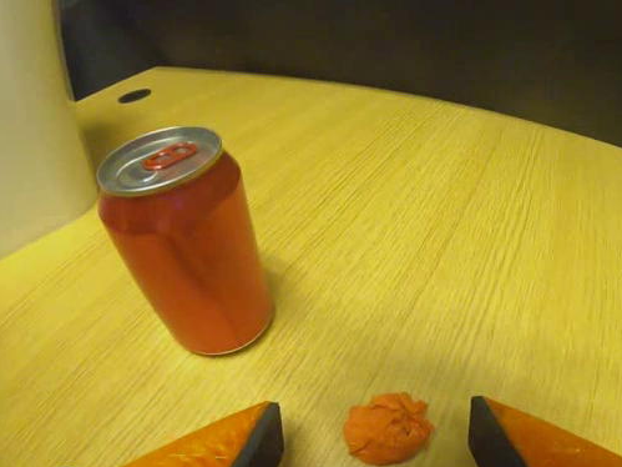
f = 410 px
closer to viewer point 372,161 vs point 566,254: Point 566,254.
point 222,447 depth value: 11.5 centimetres.
point 395,217 depth value: 28.5 centimetres.
depth at point 377,247: 26.2 centimetres.
range to point 379,295: 22.9 centimetres.
depth of point 327,336: 21.0 centimetres.
